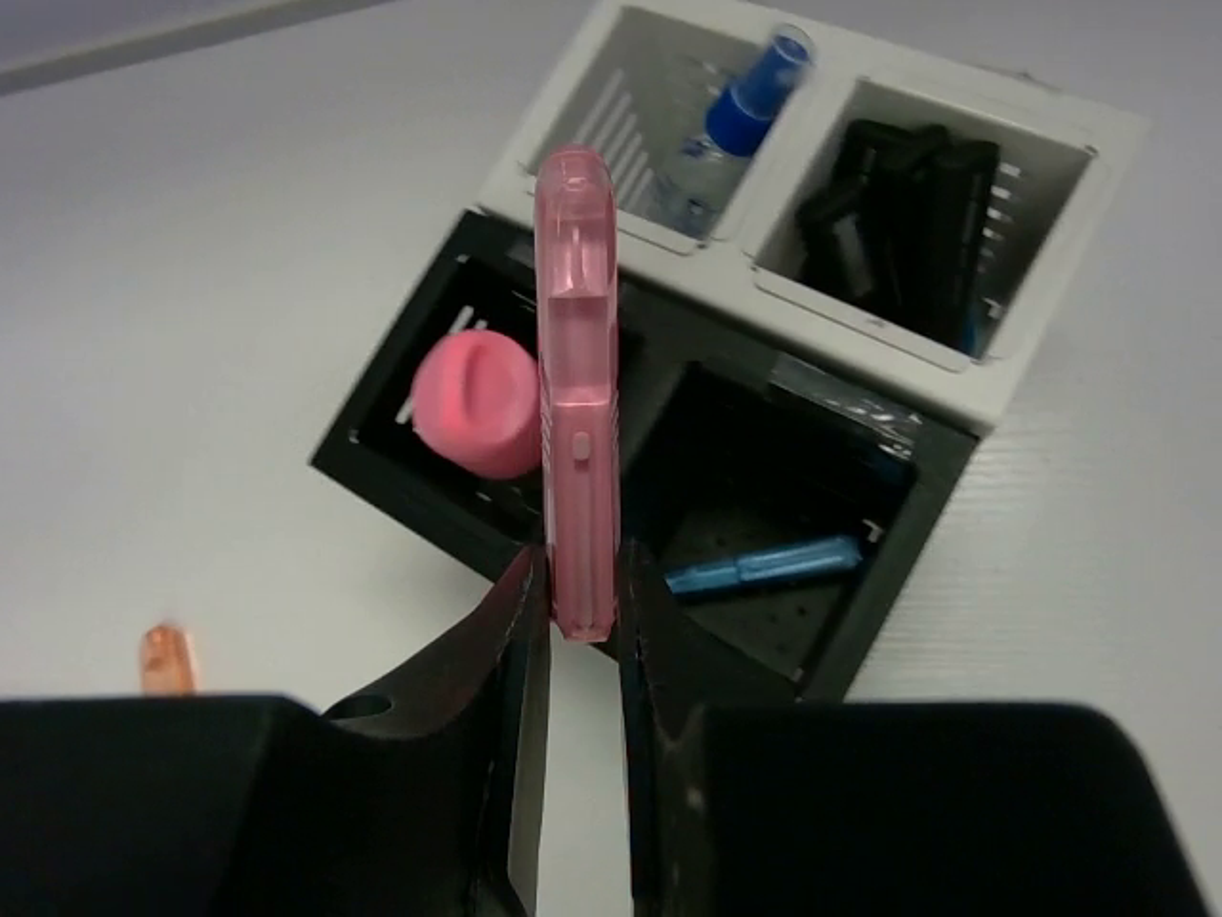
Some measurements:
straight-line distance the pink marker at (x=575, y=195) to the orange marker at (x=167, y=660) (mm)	385
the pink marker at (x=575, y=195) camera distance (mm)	120
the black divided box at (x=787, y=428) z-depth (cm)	24.9
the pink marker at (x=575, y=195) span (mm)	82
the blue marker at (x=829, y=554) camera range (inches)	11.8
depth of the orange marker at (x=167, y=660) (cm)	39.3
